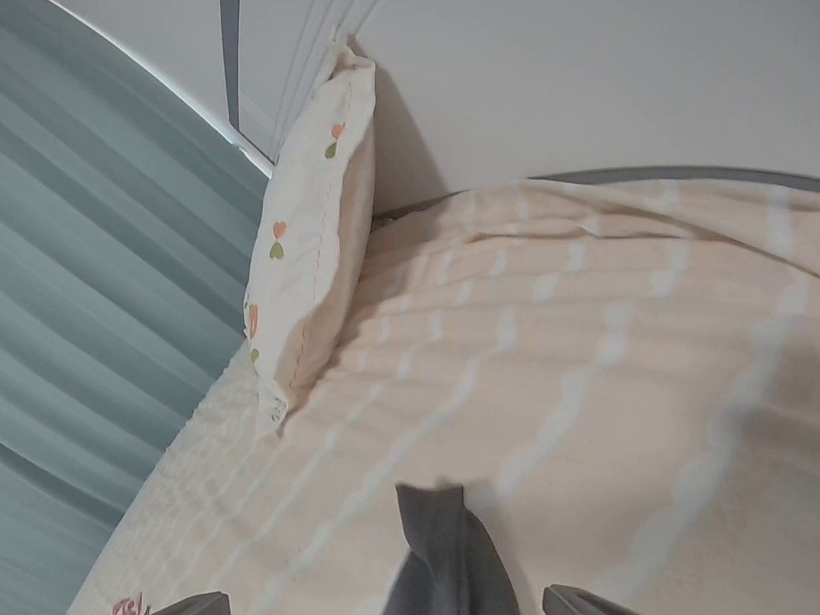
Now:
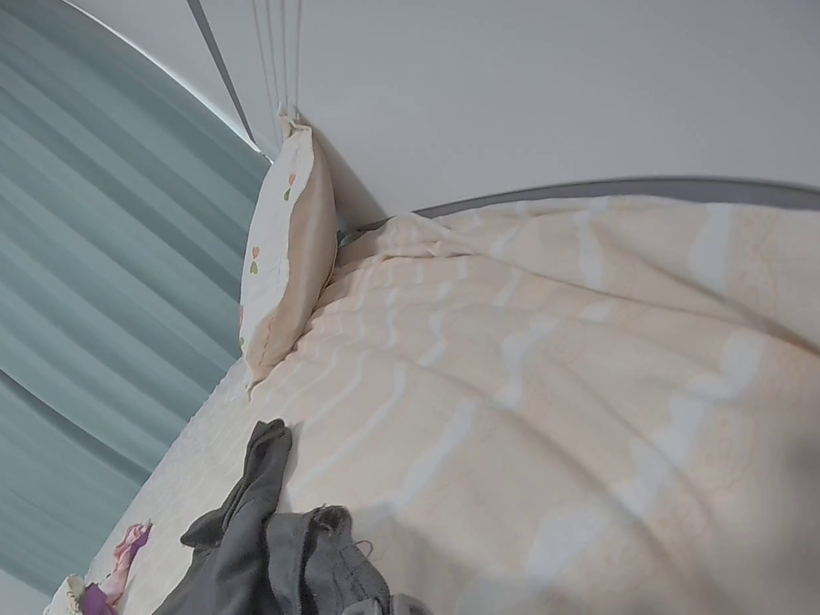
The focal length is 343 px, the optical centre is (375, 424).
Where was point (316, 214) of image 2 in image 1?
[366, 180]
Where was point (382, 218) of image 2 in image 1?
[439, 195]
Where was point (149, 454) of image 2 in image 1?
[119, 491]
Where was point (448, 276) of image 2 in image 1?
[656, 263]
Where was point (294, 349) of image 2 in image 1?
[336, 364]
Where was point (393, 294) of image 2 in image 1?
[543, 283]
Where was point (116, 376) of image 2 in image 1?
[76, 404]
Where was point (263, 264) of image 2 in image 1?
[291, 246]
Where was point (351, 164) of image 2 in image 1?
[421, 117]
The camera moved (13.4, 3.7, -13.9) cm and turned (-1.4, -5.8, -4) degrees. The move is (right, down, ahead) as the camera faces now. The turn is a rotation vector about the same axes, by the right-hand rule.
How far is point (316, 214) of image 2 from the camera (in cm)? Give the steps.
Same point in image 1: (366, 180)
Lens distortion: too large to triangulate
Depth ≈ 47.3 cm
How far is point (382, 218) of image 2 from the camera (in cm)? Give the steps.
Same point in image 1: (439, 195)
Lens distortion: too large to triangulate
Depth ≈ 53.3 cm
